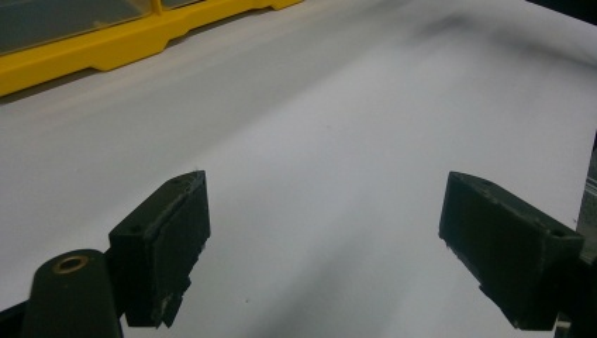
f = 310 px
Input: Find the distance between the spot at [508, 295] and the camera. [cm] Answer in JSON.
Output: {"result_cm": 7.3}
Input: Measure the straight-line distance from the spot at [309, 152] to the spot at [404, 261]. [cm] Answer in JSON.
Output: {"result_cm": 9.3}
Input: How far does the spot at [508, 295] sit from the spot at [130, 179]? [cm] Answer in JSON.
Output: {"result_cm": 19.1}
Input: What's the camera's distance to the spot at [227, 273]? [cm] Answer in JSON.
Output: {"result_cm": 15.8}
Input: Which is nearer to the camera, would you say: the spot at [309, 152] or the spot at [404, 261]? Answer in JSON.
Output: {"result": "spot at [404, 261]"}
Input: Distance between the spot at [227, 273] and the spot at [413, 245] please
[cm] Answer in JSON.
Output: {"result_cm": 10.8}
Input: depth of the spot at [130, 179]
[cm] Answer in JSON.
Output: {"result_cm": 18.5}
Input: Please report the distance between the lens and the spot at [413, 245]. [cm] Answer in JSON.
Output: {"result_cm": 18.2}
